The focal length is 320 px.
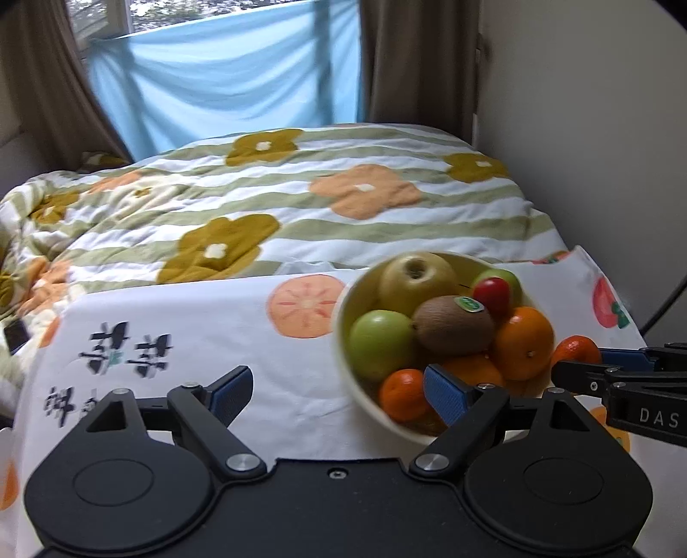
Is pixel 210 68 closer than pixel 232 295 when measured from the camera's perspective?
No

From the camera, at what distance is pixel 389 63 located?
1.06 meters

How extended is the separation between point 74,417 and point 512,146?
1.40 m

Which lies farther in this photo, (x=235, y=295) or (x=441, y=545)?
(x=235, y=295)

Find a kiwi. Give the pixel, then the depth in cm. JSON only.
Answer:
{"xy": [454, 325], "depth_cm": 20.9}

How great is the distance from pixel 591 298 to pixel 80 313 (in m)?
0.65

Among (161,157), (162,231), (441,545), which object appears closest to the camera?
(441,545)

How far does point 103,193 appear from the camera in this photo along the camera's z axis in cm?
86.4

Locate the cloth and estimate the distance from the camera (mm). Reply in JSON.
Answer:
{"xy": [193, 326], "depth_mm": 307}

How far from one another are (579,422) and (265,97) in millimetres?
1594

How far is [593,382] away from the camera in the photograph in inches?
5.31

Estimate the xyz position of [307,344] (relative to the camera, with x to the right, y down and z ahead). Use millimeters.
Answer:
(-28, 43, 290)

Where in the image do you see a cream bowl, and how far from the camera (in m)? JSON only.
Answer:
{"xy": [344, 356], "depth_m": 0.242}

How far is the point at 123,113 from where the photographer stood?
3.728ft

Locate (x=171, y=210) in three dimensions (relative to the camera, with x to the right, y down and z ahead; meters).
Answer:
(-0.486, -0.256, 0.825)

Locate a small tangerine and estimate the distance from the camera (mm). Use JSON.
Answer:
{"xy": [402, 394], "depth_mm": 204}

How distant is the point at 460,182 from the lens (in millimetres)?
839

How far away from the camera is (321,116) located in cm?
137.8

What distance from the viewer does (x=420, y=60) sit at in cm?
105.2

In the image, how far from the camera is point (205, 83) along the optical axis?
1.15 m

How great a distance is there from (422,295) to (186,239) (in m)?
0.66
